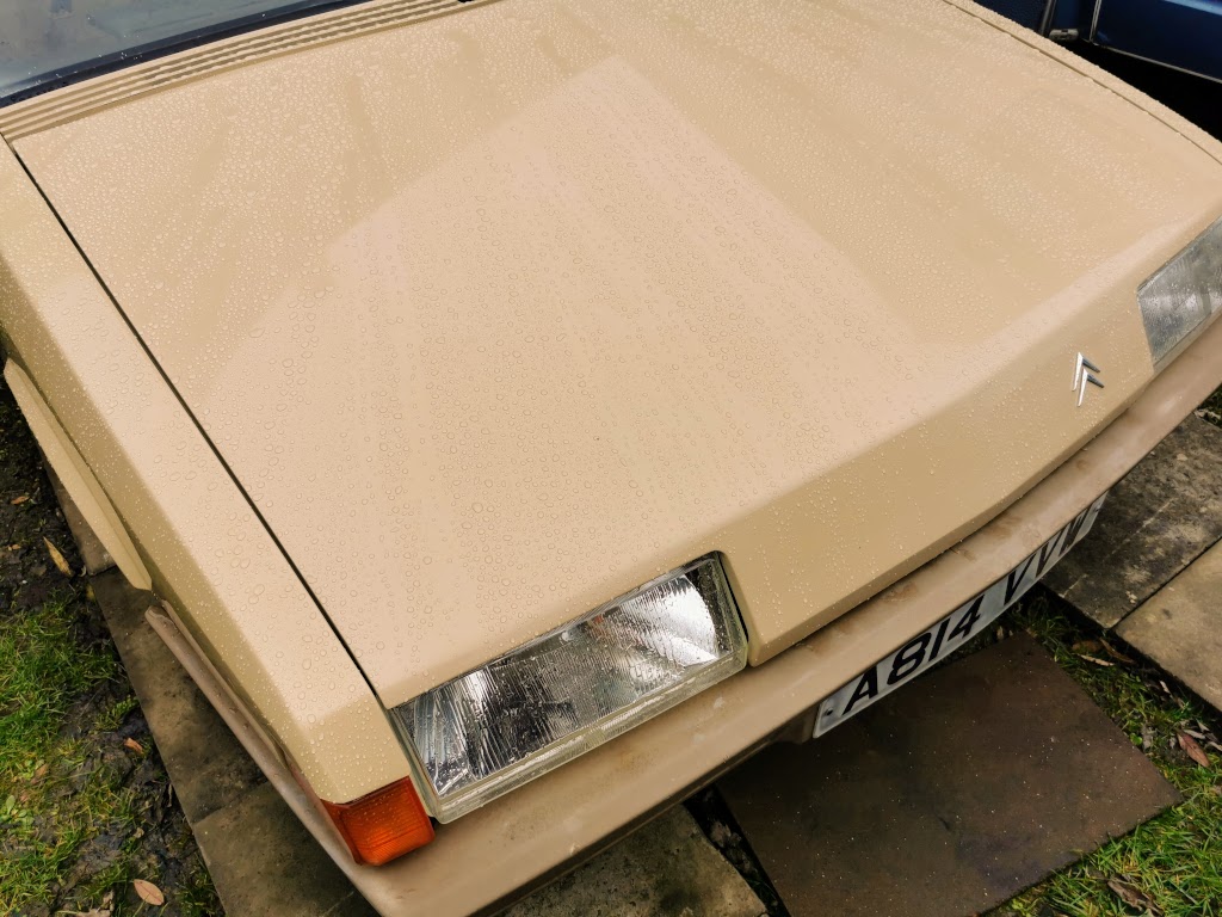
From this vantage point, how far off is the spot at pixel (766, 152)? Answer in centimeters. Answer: 156 centimeters.
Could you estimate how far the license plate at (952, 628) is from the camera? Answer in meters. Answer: 1.48 meters.
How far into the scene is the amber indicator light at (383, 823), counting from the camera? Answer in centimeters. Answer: 119 centimeters.
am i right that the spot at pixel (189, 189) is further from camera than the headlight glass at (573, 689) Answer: Yes.
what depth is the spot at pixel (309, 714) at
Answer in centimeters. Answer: 116 centimeters.
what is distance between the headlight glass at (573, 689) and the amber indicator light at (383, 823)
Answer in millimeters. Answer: 200 millimeters.
